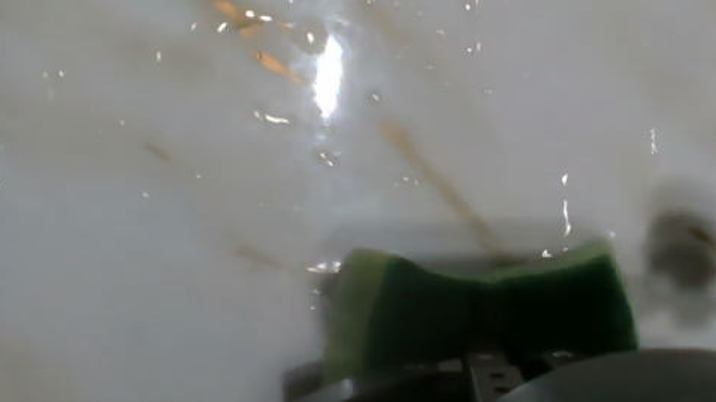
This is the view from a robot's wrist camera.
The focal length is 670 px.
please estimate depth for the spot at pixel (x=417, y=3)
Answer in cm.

22.6 centimetres

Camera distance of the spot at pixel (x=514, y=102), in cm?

22.9 centimetres

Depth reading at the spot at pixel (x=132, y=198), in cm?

22.6 centimetres

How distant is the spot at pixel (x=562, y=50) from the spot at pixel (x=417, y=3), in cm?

5.2 centimetres

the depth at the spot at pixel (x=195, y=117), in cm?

22.6 centimetres

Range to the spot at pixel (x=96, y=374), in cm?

22.9 centimetres

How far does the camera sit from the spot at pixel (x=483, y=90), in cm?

22.8 centimetres

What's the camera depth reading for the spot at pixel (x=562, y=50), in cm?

22.9 centimetres

